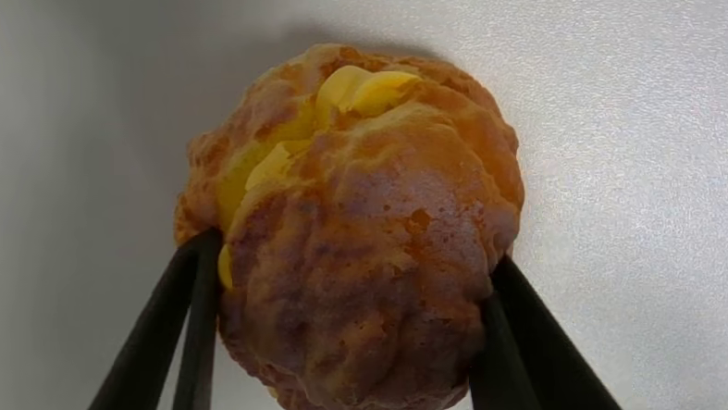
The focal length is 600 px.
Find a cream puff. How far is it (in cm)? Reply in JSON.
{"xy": [351, 244], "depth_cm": 9.7}
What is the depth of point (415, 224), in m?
0.096
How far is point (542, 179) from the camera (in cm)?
14.0
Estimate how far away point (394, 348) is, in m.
0.099
